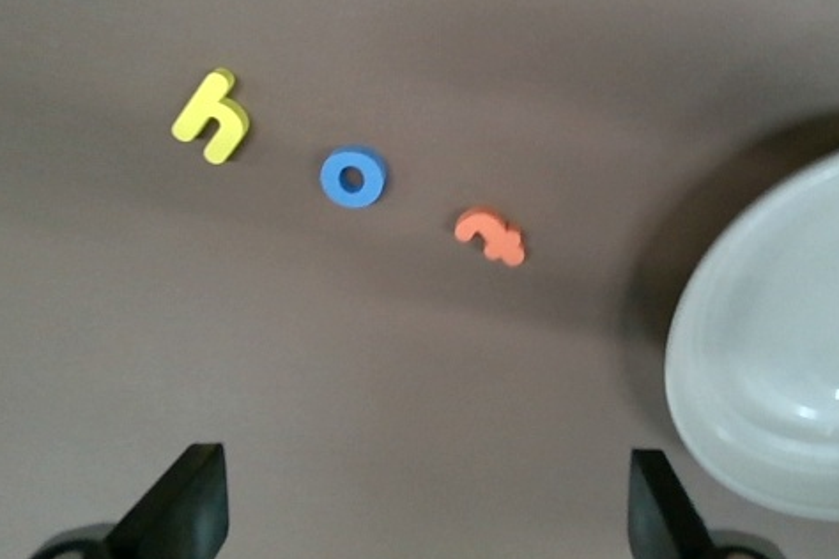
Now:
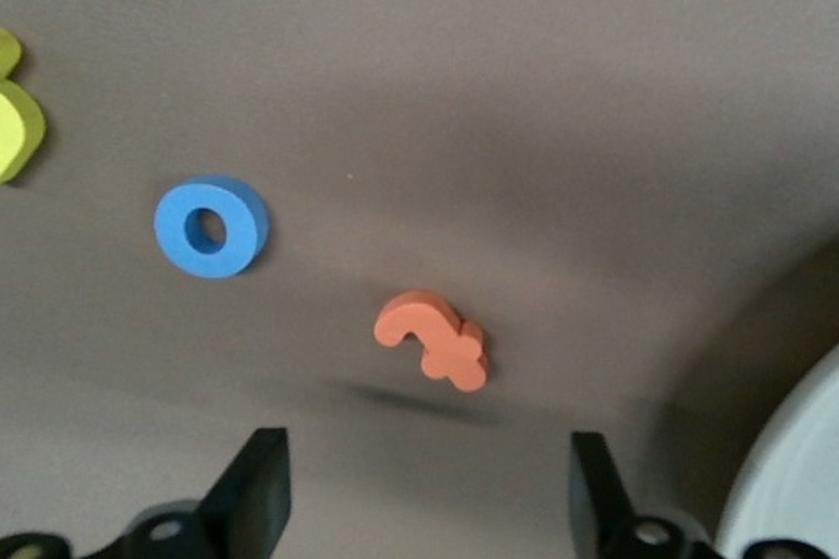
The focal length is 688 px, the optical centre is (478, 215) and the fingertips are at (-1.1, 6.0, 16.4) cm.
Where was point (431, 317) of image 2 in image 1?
[489, 221]
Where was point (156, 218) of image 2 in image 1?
[321, 175]
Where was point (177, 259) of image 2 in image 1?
[335, 198]
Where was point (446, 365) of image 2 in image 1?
[499, 250]
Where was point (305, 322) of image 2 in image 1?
[412, 230]
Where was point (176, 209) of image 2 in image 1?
[333, 168]
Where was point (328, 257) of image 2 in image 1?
[424, 189]
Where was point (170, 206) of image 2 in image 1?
[329, 167]
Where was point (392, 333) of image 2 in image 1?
[465, 233]
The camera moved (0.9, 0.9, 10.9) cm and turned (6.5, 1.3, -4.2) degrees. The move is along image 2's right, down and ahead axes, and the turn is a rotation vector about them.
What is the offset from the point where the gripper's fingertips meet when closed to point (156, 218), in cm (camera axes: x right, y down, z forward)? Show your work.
Match in image 1: (321, 175)
Lens distortion: small
With the camera's turn undone = (321, 175) rotated by (-6.5, -1.3, 4.2) degrees = (305, 241)
Disparity in x = 305 - 156 = 149 px
Pixels from centre = 305 - 478 = -173 px
Depth = (focal length × move right - pixels from centre × move ahead) / disparity = (688 × 0.9 - (-173) × 10.9) / 149 = (619.2 - (-1885.7)) / 149 = 2504.9 / 149 = 16.8 cm
Right of the camera = (x - centre x) × depth / focal length = (156 - 478) × 16.8 / 688 = -7.9 cm
Down from the camera = (y - centre y) × depth / focal length = (218 - 215) × 16.8 / 688 = 0.1 cm
From the fingertips = (right, down, depth) - fingertips = (-7.9, 0.1, 16.8) - (-1.1, 6.0, 16.4) = (-6.8, -5.9, 0.4) cm
Between the fingers? no
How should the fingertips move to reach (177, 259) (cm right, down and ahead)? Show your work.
Match in image 1: (335, 198)
Lens distortion: small
With the camera's turn undone = (335, 198) rotated by (-6.5, -1.3, 4.2) degrees = (317, 265)
Disparity in x = 317 - 177 = 140 px
Pixels from centre = 317 - 478 = -161 px
Depth = (focal length × move right - pixels from centre × move ahead) / disparity = (688 × 0.9 - (-161) × 10.9) / 140 = (619.2 - (-1754.9)) / 140 = 2374.1 / 140 = 17.0 cm
Right of the camera = (x - centre x) × depth / focal length = (177 - 478) × 17.0 / 688 = -7.4 cm
Down from the camera = (y - centre y) × depth / focal length = (259 - 215) × 17.0 / 688 = 1.1 cm
From the fingertips = (right, down, depth) - fingertips = (-7.4, 1.1, 17.0) - (-1.1, 6.0, 16.4) = (-6.3, -4.9, 0.6) cm
Between the fingers? no
